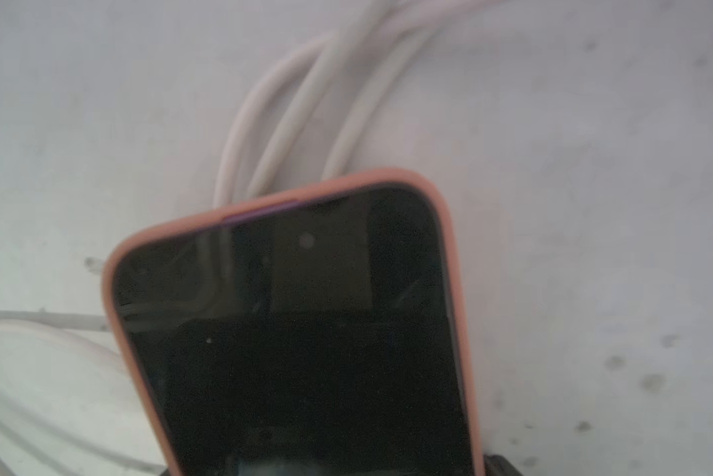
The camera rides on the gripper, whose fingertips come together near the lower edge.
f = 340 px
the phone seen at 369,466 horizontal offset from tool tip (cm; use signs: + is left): -1.1
